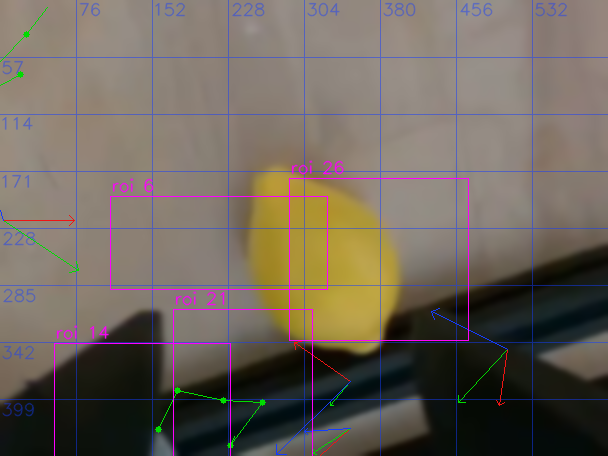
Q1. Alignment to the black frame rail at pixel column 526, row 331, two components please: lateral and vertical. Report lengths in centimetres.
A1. right 8.8 centimetres and down 4.6 centimetres

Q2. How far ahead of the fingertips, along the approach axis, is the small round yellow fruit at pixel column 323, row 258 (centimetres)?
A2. ~5.7 centimetres

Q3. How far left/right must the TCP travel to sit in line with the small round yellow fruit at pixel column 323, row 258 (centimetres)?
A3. right 1.5 centimetres

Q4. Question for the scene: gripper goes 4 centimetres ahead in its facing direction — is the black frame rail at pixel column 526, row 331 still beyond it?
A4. yes

